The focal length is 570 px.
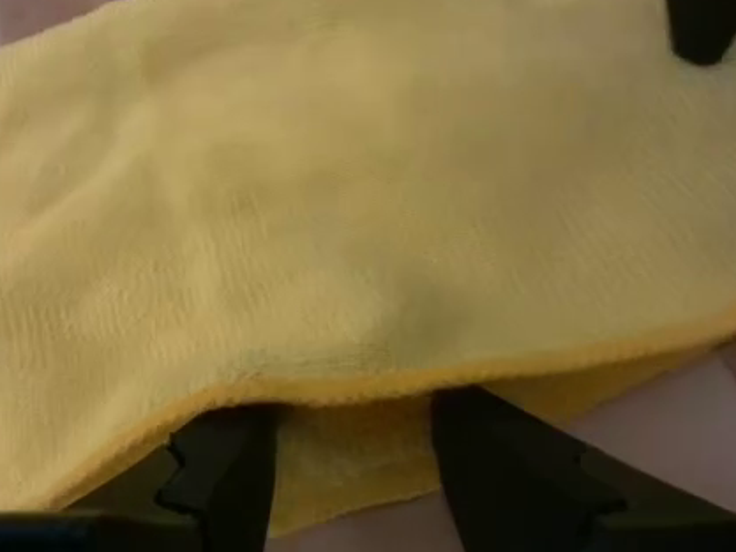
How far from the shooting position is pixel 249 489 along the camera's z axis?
0.248ft

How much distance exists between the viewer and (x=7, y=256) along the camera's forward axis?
0.11 m

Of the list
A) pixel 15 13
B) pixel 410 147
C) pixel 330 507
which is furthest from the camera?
pixel 15 13

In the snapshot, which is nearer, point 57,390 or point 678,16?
point 57,390

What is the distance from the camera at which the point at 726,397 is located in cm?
11.3

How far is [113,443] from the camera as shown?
96 millimetres

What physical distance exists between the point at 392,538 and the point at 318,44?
0.11 meters

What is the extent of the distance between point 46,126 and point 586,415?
0.13m

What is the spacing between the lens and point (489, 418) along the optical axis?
0.09 m

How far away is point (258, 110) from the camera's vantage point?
0.426 ft

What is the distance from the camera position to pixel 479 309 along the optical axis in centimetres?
10.9

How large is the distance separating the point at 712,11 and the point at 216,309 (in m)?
0.12

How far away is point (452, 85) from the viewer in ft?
0.43

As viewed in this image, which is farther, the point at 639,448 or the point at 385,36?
the point at 385,36

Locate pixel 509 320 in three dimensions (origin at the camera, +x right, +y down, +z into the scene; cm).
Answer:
(2.5, 0.8, 10.8)

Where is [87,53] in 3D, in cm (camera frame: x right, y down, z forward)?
(-6.9, -5.5, 13.6)

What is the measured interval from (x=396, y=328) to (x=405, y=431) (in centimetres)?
1.9

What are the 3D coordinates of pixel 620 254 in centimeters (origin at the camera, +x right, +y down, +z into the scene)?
(4.8, -0.4, 11.5)

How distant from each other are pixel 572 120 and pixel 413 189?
38 millimetres

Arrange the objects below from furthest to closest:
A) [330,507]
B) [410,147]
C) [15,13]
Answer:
[15,13] > [410,147] > [330,507]

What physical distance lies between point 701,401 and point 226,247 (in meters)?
0.10

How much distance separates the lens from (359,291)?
0.11 metres

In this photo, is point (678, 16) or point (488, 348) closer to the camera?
point (488, 348)
